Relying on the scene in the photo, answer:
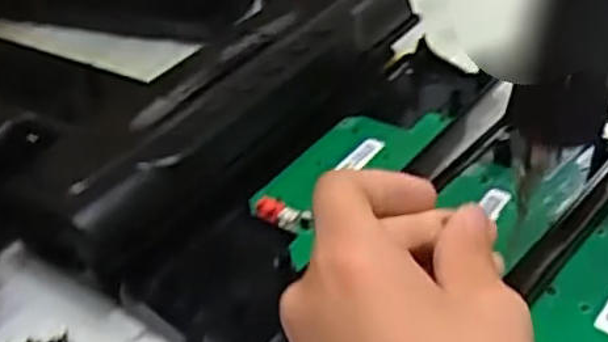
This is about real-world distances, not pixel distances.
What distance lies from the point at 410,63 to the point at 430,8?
0.104 m

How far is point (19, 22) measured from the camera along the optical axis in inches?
22.37

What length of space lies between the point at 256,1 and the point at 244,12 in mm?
12

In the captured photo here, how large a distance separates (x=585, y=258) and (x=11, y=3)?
0.452m

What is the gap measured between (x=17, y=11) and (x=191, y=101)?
279mm

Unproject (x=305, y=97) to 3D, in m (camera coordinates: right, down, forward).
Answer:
(0.000, -0.036, 0.397)

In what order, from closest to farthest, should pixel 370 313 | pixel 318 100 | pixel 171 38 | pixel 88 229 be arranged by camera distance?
pixel 370 313 < pixel 88 229 < pixel 318 100 < pixel 171 38

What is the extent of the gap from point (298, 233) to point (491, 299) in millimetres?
138

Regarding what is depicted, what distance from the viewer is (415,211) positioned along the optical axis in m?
0.281

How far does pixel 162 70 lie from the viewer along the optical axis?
1.608ft

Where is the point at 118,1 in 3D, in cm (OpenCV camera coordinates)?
(-13.1, -11.9, 55.9)

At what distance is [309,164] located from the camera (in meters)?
0.398

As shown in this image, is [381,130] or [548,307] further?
[381,130]

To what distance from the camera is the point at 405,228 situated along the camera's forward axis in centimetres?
27.3

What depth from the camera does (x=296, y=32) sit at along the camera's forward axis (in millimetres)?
413

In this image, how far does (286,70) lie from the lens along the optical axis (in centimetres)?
38.7

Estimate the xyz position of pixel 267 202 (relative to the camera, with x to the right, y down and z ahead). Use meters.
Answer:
(-0.017, 0.015, 0.366)

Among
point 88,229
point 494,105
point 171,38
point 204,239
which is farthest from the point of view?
point 171,38

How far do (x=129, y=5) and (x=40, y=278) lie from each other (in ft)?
0.841

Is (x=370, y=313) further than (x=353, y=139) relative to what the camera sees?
No

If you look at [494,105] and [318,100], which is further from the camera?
[494,105]

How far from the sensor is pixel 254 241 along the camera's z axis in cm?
36.1

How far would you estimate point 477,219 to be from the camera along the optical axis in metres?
0.279
